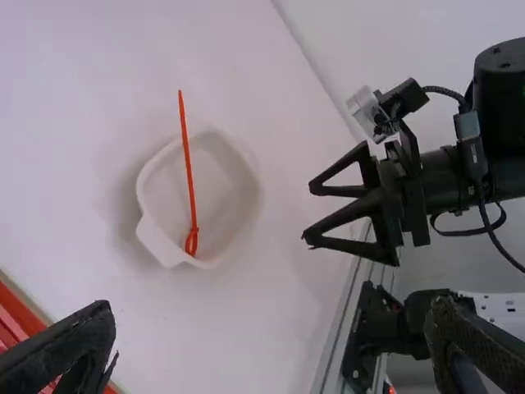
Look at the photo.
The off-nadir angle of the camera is 52 deg.
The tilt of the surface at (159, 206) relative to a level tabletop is 1 deg.
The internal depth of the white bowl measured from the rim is 39 mm.
